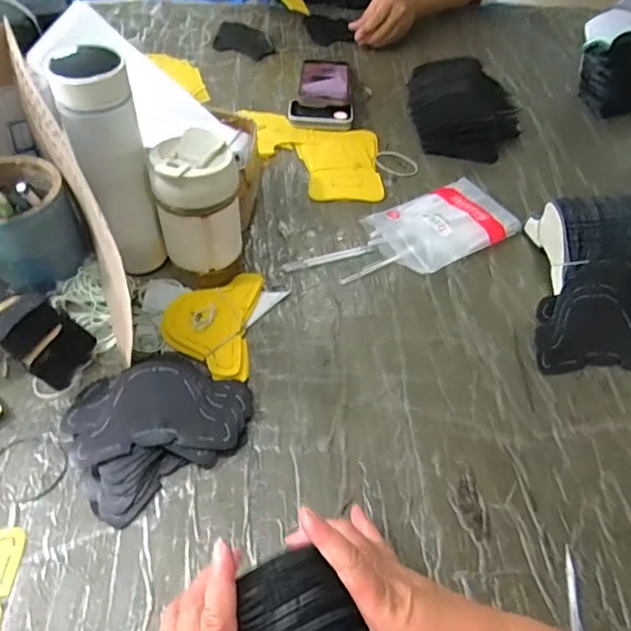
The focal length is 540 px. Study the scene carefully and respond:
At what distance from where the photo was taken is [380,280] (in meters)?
0.61

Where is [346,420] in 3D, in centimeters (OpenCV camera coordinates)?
(2.9, 9.8, 49.8)

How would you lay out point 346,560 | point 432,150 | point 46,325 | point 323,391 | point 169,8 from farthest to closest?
point 169,8
point 432,150
point 323,391
point 46,325
point 346,560

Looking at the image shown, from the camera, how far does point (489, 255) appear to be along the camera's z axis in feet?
2.10

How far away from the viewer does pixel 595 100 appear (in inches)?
31.84

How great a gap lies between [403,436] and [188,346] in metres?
0.23

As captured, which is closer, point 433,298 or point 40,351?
point 40,351

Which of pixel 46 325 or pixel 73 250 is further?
pixel 73 250

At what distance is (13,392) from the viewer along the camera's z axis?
501 mm

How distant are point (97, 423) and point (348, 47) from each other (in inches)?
30.54

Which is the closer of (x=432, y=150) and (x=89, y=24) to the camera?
(x=89, y=24)

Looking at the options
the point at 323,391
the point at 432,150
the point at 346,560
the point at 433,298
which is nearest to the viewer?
the point at 346,560

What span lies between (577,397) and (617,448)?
57mm

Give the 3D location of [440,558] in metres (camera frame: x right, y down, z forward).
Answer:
(0.098, 0.191, 0.422)

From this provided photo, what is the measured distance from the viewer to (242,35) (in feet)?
3.07

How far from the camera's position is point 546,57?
897mm

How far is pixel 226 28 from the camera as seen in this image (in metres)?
0.95

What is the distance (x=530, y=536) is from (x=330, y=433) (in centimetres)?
18.4

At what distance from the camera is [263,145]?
2.487 ft

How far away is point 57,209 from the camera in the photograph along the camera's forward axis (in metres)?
0.53

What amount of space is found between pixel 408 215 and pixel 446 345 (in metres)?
0.19

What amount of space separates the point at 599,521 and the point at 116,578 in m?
0.39

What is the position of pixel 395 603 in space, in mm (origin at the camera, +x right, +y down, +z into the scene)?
(49, 175, 326)
